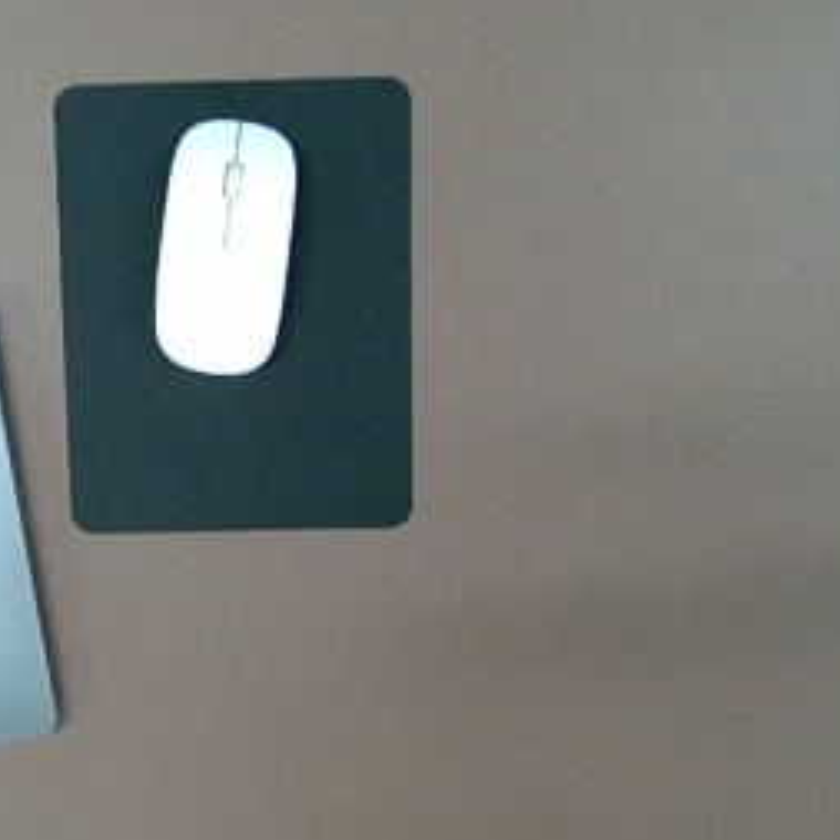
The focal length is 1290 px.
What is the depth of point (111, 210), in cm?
60.0
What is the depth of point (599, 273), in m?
0.604
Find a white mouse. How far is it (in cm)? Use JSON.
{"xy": [230, 180], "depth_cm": 57.5}
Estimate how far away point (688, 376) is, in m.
0.611
